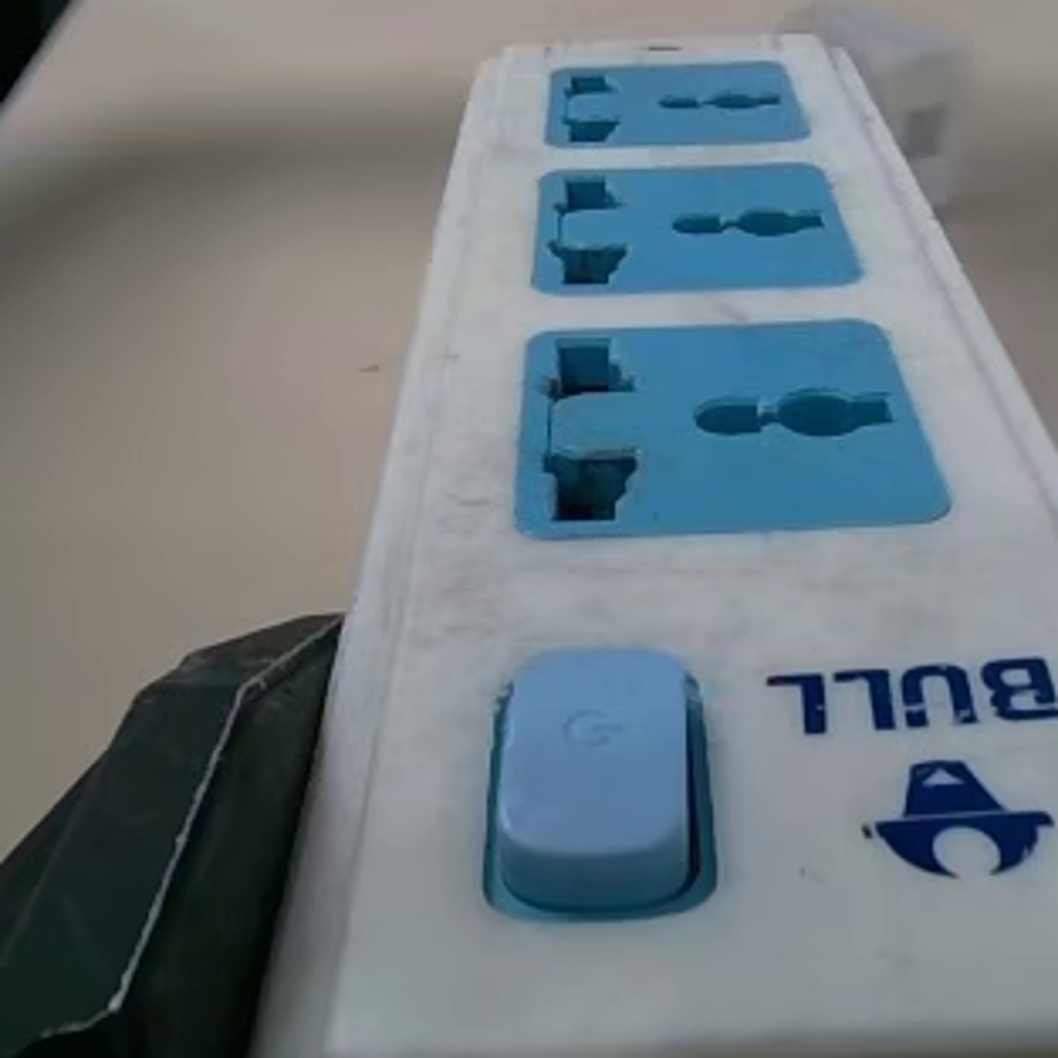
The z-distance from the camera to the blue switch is 2.7 inches.
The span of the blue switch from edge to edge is 0.4 inches.
